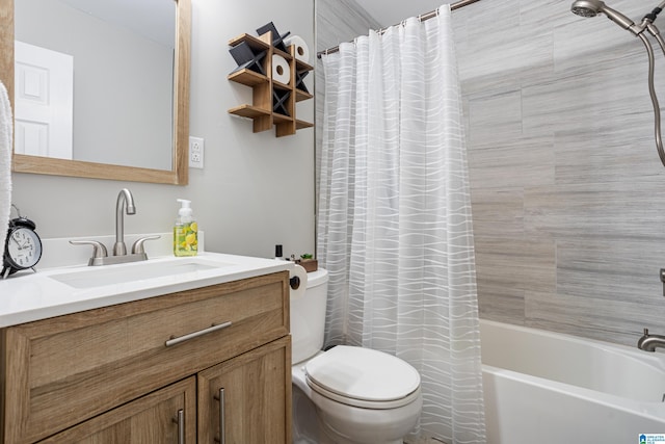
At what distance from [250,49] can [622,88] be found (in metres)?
1.78

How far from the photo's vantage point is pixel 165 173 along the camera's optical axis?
1.20m

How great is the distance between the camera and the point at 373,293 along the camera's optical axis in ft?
4.91

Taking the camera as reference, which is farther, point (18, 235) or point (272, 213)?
point (272, 213)

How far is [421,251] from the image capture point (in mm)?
1396

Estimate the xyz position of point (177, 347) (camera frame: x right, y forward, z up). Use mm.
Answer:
(-323, 686, -261)

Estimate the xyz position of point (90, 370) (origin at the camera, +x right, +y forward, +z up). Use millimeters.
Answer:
(-412, 563, -253)

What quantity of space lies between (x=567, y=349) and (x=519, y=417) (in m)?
0.62

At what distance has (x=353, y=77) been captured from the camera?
1710 millimetres

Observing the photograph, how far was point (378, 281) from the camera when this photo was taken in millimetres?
1485

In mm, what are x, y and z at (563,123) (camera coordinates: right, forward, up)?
(1227, 1753, 524)

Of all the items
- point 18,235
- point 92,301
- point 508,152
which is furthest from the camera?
point 508,152

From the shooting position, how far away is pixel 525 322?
1856mm

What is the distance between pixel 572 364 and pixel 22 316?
2.06 meters

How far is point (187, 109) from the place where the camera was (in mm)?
1261

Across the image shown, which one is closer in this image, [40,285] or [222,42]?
[40,285]

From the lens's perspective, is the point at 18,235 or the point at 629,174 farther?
the point at 629,174

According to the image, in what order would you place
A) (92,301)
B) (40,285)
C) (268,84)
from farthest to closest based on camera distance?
(268,84)
(40,285)
(92,301)

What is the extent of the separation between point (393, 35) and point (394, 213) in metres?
0.82

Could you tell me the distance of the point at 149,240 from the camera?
1.14m

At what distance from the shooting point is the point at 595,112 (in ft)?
5.47

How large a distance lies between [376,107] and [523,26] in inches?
42.5

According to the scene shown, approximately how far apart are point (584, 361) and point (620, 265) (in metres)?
0.50
